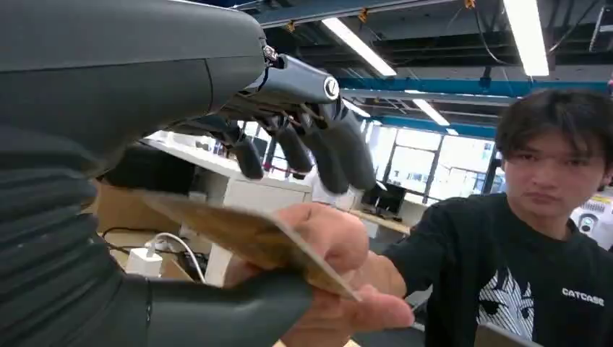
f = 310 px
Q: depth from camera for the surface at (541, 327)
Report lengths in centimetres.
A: 56 centimetres.
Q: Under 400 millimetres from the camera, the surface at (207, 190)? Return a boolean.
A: False
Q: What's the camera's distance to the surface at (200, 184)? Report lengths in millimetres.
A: 898 millimetres.
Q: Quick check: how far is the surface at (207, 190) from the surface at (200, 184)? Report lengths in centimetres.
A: 3 centimetres.
